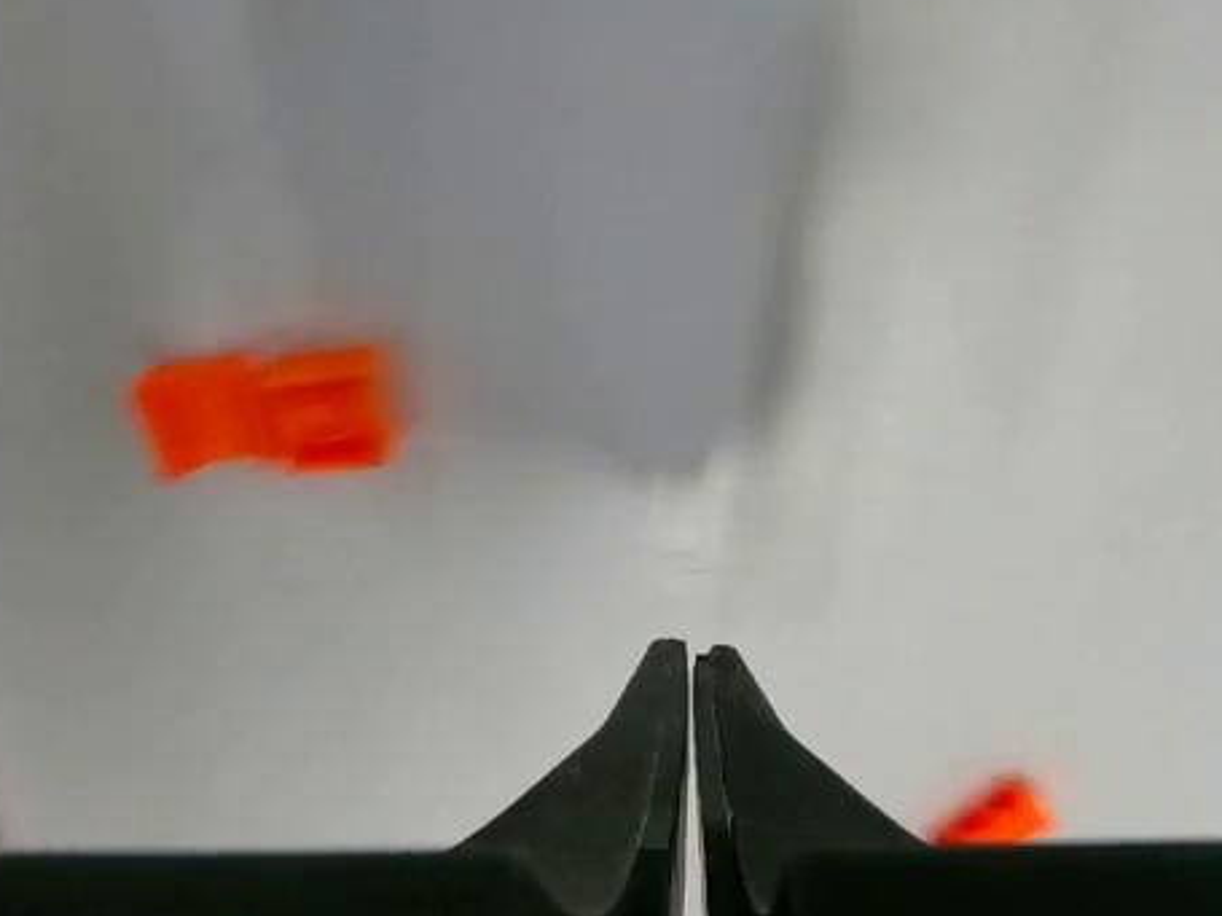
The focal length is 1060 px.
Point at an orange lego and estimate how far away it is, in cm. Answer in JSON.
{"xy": [1016, 815], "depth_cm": 20.8}
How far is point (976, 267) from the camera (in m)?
0.152
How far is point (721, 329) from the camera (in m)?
0.153
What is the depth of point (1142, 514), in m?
0.176
